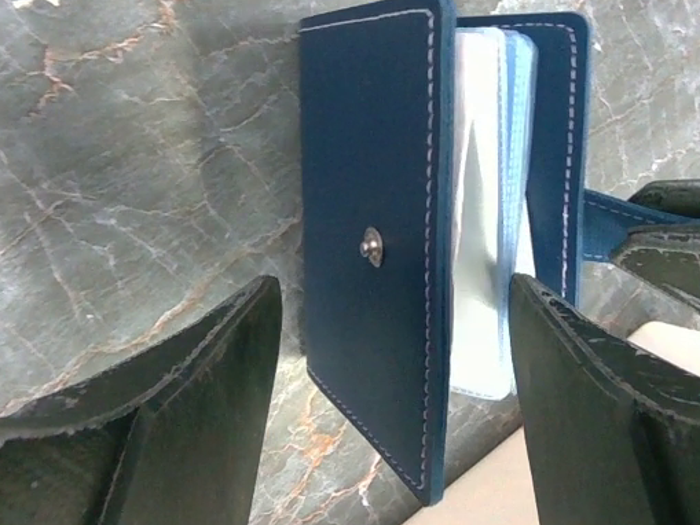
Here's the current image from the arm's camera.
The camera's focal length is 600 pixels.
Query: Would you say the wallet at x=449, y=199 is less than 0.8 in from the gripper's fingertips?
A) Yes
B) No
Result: B
